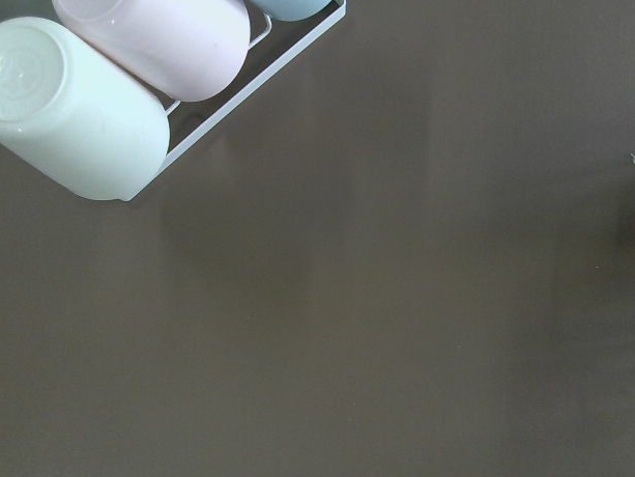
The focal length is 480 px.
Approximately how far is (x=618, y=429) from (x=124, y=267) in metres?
0.383

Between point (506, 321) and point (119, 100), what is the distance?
0.961 feet

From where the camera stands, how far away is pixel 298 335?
35.8cm

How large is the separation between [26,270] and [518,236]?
37.6 cm

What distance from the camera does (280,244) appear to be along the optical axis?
0.366 meters

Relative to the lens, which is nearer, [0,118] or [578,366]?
[0,118]

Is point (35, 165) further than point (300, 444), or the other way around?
point (300, 444)

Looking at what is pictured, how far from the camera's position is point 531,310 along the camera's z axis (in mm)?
353

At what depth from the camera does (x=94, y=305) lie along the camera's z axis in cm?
36.7

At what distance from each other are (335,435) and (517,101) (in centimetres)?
28.7

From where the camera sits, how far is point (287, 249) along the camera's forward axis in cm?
36.6

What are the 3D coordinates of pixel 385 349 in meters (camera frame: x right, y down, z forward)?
(0.050, 0.082, 0.354)

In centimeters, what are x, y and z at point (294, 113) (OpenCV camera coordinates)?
(-1.8, -9.7, 37.7)

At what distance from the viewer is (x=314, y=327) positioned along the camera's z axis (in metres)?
0.358

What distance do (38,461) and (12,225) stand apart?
0.180 meters

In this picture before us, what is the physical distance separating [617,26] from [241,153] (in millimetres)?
310

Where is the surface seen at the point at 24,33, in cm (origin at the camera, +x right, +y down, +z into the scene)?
(-13.1, -9.1, 21.6)

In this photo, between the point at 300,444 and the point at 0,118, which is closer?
the point at 0,118

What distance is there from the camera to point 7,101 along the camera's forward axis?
0.706 feet

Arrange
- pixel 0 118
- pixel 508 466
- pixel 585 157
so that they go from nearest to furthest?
pixel 0 118, pixel 508 466, pixel 585 157

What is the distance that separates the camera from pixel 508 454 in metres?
0.342

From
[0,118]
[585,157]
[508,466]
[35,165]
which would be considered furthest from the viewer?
[585,157]

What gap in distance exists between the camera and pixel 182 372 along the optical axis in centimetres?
35.9
